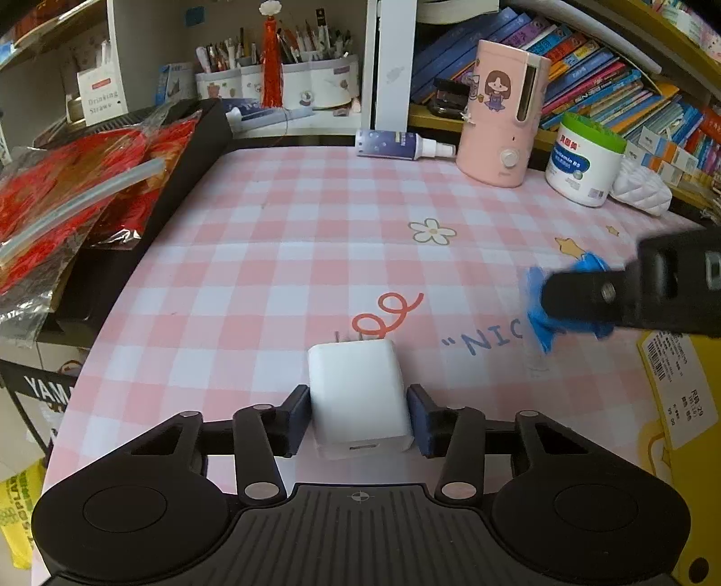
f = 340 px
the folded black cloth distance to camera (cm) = No folded black cloth visible.
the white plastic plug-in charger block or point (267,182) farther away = point (267,182)
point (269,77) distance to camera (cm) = 32.2
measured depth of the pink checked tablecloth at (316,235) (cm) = 26.7
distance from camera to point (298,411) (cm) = 11.8
